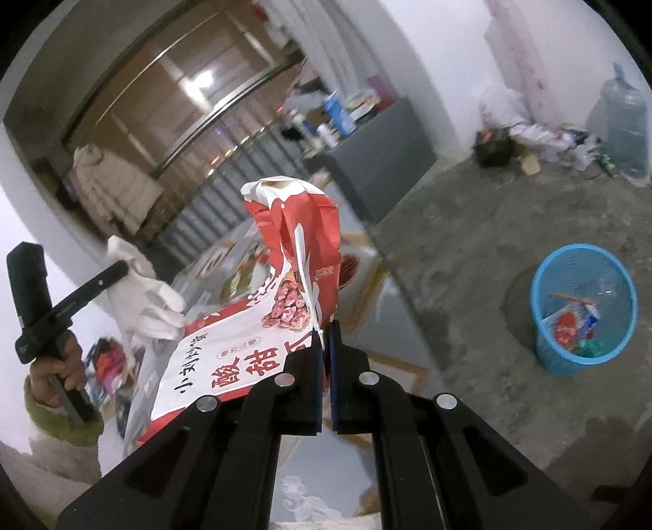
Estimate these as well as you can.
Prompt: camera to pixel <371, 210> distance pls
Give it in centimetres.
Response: 108.8cm

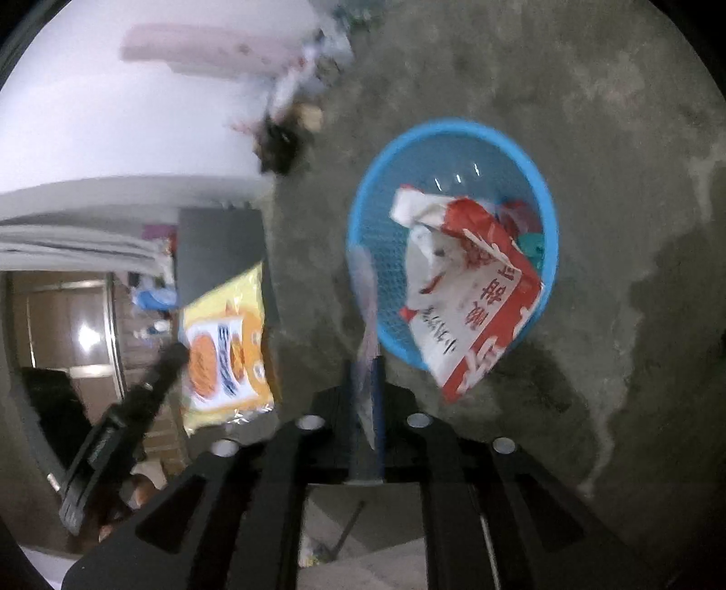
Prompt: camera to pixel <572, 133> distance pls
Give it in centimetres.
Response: 26.4cm

